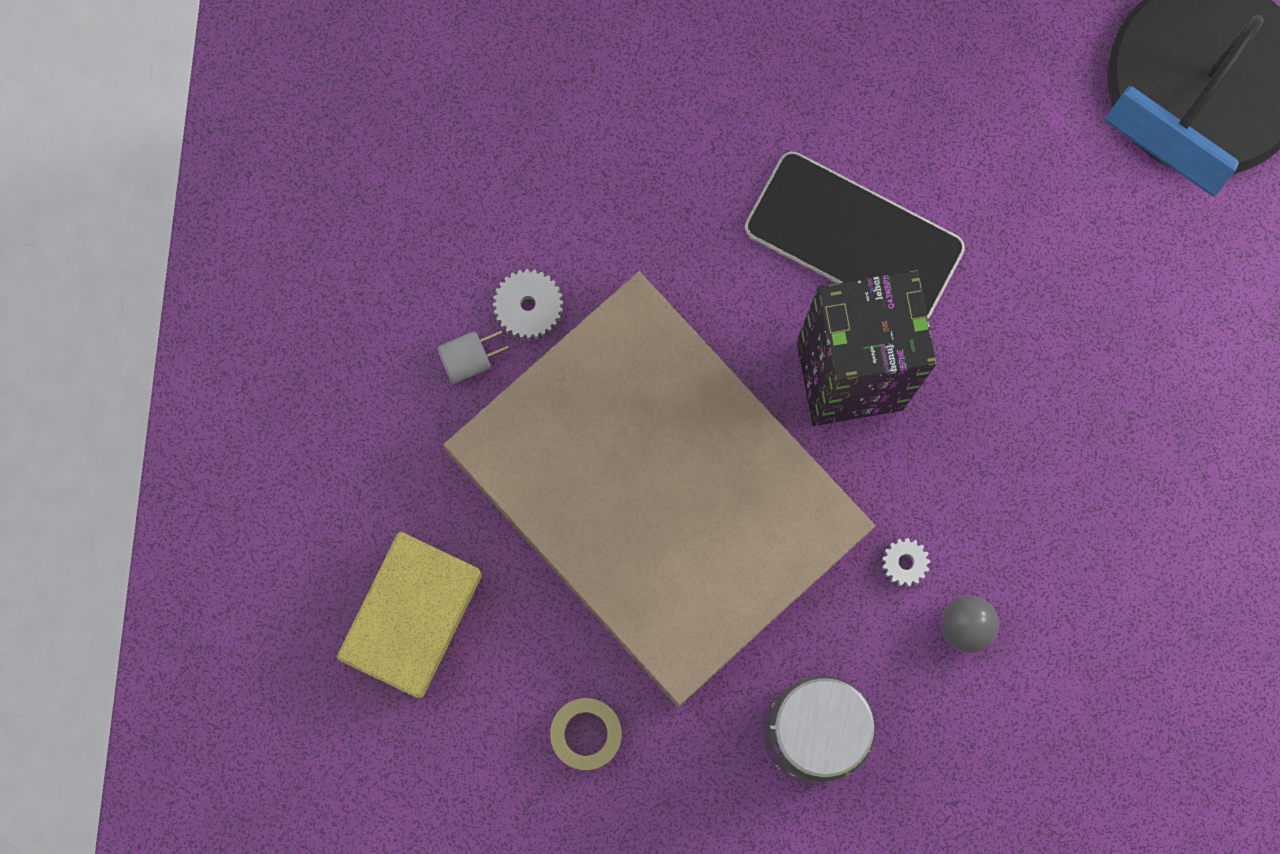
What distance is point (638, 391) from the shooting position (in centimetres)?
177.9

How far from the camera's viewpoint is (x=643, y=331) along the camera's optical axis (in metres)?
1.786

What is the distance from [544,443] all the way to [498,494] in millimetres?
51

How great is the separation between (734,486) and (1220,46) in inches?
20.21

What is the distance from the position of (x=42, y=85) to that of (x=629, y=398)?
1.250 meters

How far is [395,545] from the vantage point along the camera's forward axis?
176.5 cm

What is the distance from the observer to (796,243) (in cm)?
183.2

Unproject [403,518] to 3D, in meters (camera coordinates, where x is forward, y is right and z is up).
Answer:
(1.804, -0.178, -0.069)

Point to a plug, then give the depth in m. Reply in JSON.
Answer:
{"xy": [466, 356], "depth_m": 1.806}

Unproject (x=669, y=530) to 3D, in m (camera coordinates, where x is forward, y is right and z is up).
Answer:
(1.763, 0.022, -0.076)

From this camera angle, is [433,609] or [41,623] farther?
[41,623]

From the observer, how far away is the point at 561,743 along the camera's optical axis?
5.775ft

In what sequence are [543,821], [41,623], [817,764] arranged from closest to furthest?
[817,764] < [543,821] < [41,623]

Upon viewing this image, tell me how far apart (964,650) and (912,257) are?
303 millimetres

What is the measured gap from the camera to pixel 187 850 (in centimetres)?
176.4

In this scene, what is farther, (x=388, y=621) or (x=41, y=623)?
(x=41, y=623)

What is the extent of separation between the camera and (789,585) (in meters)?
1.757

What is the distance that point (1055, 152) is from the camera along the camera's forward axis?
1854 millimetres

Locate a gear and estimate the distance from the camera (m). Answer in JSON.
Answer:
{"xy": [913, 554], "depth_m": 1.793}
